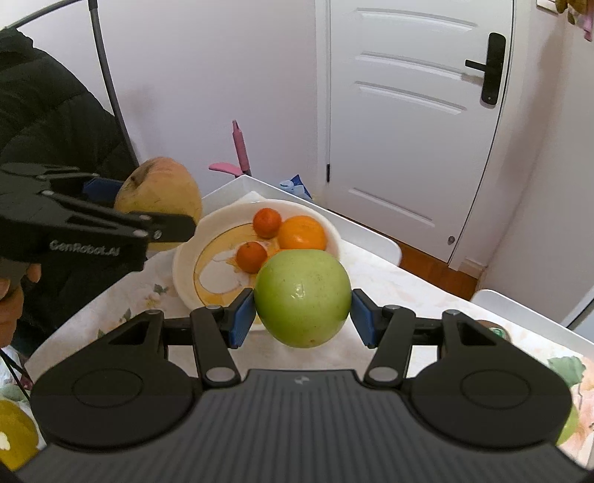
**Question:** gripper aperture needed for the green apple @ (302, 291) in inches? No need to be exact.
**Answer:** 2

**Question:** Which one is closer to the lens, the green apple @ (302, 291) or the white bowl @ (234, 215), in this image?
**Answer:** green apple

